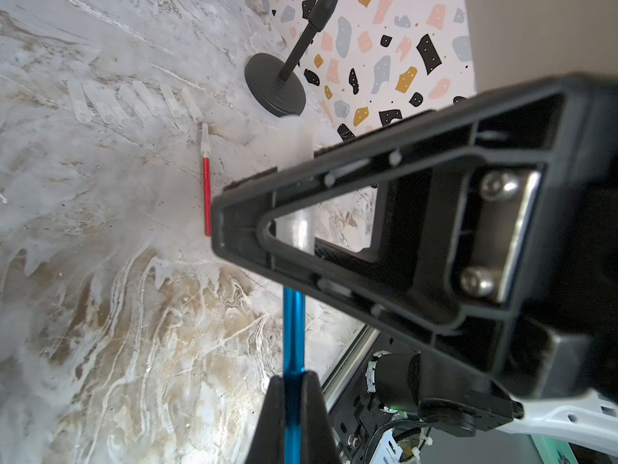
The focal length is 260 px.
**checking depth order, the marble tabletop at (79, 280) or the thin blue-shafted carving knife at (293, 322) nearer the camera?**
the thin blue-shafted carving knife

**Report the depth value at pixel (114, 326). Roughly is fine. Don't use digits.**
two hundred five millimetres

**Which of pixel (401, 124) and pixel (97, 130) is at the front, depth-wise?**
pixel (401, 124)

